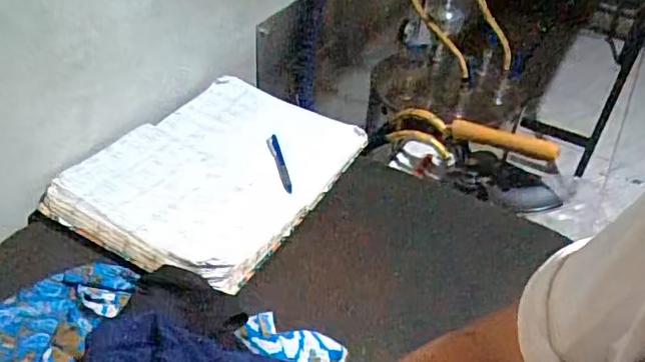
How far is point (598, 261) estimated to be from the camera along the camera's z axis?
312mm

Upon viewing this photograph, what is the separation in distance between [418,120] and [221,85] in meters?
0.363

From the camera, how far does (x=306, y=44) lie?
1.386m

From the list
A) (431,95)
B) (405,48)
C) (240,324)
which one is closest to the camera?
(240,324)

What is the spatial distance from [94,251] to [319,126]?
0.418 metres

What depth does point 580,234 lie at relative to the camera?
942mm

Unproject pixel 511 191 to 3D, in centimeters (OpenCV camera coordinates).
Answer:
(30.6, 1.7, 95.2)

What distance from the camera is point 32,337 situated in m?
0.586

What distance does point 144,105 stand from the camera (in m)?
0.969

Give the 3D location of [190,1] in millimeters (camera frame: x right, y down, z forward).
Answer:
(-223, -304, 995)

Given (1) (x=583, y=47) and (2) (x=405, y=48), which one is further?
(1) (x=583, y=47)

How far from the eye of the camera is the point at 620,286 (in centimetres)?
29.2

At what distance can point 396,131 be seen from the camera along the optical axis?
1.038 metres

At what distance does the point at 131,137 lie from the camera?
0.926 metres

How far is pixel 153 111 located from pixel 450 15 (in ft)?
2.690

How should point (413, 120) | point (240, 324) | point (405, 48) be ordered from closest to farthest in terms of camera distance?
1. point (240, 324)
2. point (413, 120)
3. point (405, 48)

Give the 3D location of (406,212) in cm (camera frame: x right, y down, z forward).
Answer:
(12.9, 4.9, 90.6)

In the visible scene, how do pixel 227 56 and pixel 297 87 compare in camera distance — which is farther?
pixel 297 87

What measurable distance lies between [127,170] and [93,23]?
21.4 centimetres

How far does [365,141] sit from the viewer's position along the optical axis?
992 mm

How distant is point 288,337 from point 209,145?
0.390m

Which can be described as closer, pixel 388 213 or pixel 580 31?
pixel 388 213

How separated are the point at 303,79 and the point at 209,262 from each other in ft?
2.711
